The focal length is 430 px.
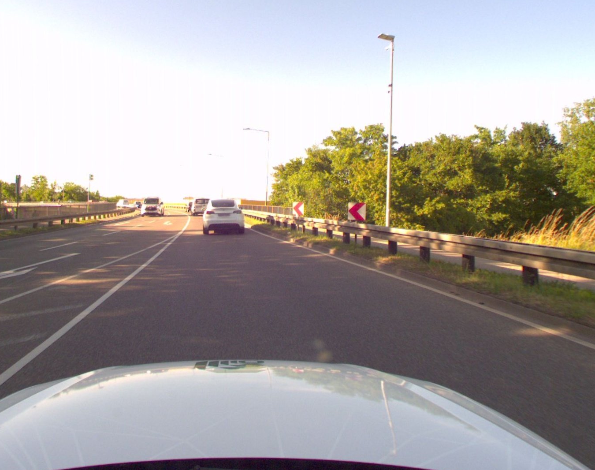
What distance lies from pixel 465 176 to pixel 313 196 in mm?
16089

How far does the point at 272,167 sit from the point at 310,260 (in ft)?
110

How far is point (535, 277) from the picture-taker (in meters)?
8.27

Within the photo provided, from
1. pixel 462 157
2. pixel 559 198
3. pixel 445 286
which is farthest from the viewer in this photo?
pixel 559 198

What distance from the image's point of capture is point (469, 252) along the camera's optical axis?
7.98m

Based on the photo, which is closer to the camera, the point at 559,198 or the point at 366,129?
the point at 366,129

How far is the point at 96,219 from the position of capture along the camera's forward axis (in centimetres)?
3164

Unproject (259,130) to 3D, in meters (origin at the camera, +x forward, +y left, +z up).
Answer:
(42.36, 4.09, 10.39)

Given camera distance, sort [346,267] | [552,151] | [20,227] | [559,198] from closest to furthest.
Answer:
[346,267] < [20,227] < [559,198] < [552,151]

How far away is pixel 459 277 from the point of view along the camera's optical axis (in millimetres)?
7984

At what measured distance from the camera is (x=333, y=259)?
11.4 meters

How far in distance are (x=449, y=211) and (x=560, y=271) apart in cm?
2506

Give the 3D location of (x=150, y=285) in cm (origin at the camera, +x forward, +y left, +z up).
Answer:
(763, 275, -93)

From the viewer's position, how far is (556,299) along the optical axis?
253 inches

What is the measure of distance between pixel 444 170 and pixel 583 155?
11.8 m

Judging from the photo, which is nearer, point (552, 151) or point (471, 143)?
point (471, 143)

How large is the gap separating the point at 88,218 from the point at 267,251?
84.6ft

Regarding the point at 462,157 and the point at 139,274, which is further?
the point at 462,157

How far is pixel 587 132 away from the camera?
39995mm

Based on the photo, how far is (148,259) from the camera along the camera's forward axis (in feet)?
36.5

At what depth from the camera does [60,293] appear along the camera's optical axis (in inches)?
267

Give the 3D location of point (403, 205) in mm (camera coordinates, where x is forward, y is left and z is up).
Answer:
(28776, -6441, 1942)

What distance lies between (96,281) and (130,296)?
1.80 m
